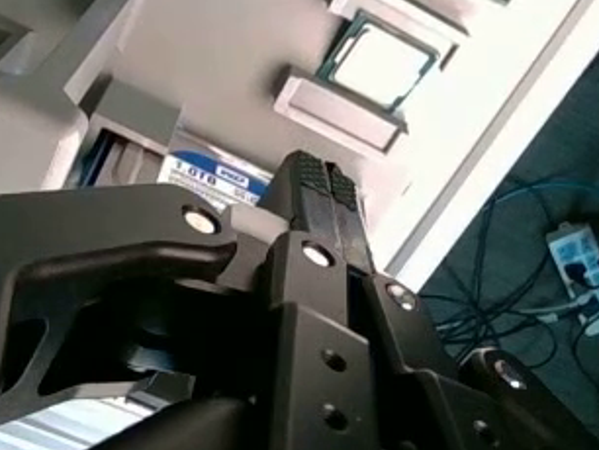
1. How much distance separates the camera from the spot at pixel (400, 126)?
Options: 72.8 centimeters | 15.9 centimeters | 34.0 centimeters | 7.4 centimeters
34.0 centimeters
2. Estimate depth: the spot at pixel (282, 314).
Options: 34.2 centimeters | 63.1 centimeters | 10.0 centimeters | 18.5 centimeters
10.0 centimeters
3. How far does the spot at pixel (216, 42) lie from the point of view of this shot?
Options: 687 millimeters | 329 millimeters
329 millimeters
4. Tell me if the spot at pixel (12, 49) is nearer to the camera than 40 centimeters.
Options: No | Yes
Yes
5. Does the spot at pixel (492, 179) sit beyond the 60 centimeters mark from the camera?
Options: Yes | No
No
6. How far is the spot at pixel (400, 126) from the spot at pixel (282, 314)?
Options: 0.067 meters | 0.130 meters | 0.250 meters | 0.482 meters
0.250 meters
